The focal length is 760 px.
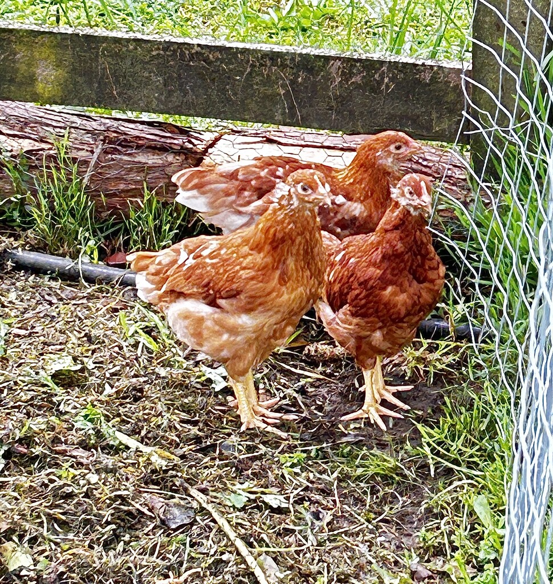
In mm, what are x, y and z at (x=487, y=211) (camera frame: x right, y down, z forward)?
(751, -285, 2688)

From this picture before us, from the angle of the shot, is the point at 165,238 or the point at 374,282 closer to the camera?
the point at 374,282

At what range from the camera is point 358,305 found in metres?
2.48

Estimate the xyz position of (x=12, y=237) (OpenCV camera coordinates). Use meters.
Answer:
(-1.17, -0.24, 3.34)

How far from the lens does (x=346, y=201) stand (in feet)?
9.43

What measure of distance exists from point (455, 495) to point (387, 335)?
1.82 feet

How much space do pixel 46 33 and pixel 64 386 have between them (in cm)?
130

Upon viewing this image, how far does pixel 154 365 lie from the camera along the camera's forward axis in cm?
281

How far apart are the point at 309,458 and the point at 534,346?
1310mm

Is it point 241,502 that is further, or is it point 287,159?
point 287,159

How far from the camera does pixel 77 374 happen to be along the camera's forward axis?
2740mm

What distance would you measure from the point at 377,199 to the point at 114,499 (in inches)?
56.4

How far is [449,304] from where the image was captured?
2953 mm

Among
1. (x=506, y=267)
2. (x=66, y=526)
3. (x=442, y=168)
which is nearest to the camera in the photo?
(x=66, y=526)

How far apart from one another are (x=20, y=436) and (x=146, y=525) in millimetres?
544

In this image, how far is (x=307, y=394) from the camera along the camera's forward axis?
275 centimetres

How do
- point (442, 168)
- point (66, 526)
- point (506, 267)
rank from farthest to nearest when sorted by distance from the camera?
point (442, 168)
point (506, 267)
point (66, 526)

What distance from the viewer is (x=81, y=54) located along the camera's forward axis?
2.81m

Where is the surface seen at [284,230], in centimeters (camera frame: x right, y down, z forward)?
(3, -19, 238)

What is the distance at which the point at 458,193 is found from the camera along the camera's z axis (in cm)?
301

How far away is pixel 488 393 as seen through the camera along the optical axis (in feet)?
8.07

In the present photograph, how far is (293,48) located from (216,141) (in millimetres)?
595

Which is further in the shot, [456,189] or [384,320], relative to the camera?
[456,189]
